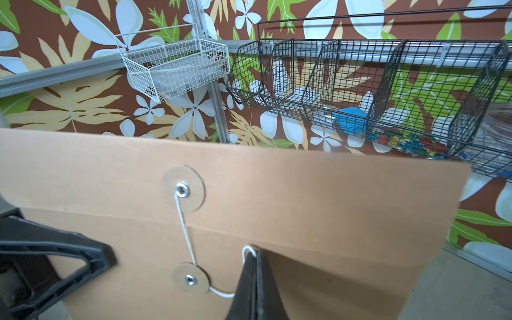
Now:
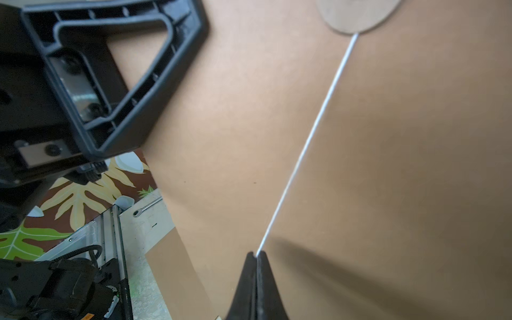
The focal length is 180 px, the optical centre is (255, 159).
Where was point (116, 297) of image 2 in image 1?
out of view
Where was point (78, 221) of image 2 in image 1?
out of view
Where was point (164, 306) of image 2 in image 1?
out of view
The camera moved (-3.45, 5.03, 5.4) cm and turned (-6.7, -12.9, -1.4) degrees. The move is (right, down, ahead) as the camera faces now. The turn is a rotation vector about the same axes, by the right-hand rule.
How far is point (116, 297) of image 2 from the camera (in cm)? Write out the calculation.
Match in image 1: out of view, so can't triangulate
Depth by eye ≈ 38.9 cm
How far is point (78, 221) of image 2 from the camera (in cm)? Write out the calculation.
Match in image 1: out of view, so can't triangulate
Depth by eye ≈ 56.4 cm
